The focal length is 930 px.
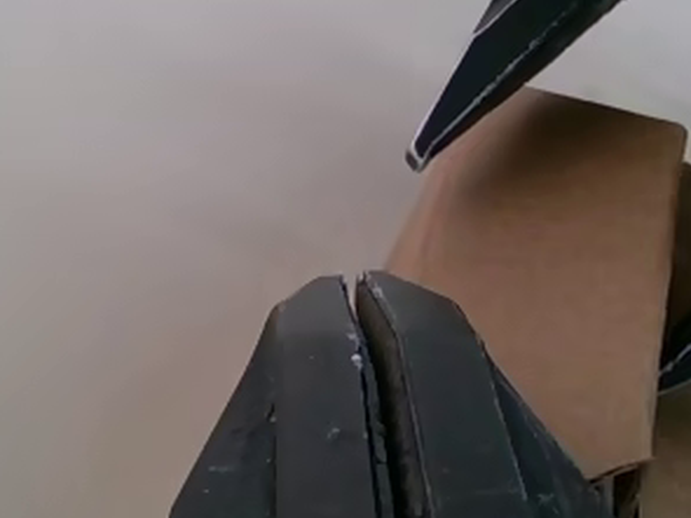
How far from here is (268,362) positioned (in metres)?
0.076

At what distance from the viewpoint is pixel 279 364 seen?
0.242 ft

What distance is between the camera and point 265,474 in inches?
2.57

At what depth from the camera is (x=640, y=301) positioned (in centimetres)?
11.5

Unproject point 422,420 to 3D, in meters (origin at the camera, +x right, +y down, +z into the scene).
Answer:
(0.005, 0.012, 0.068)

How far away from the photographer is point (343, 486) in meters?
0.063

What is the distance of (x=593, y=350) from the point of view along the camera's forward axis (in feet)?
0.361

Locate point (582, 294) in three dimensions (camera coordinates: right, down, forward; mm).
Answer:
(28, 4, 115)

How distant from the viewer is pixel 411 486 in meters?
0.064

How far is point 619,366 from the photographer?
10.9cm

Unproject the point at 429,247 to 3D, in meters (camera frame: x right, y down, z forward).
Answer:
(0.011, -0.002, 0.121)

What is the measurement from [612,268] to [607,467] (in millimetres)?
26

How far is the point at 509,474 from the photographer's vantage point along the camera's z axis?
6.6 centimetres
